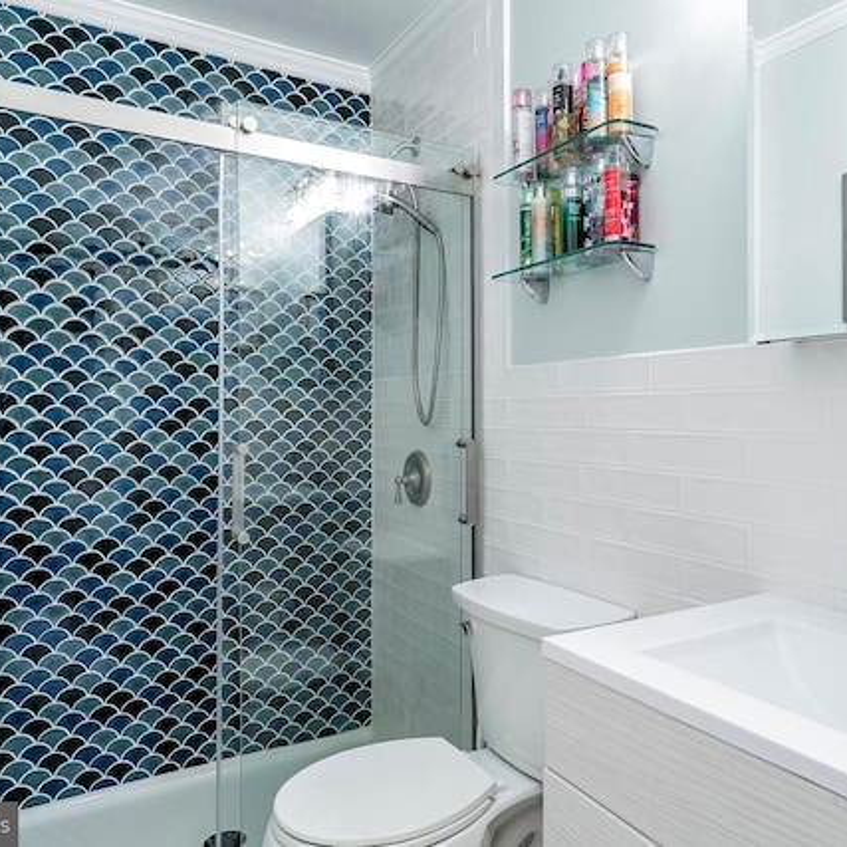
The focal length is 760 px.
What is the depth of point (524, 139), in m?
1.895
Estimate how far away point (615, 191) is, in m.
1.627
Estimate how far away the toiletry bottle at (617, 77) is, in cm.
161.9
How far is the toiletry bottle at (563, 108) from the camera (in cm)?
176.7
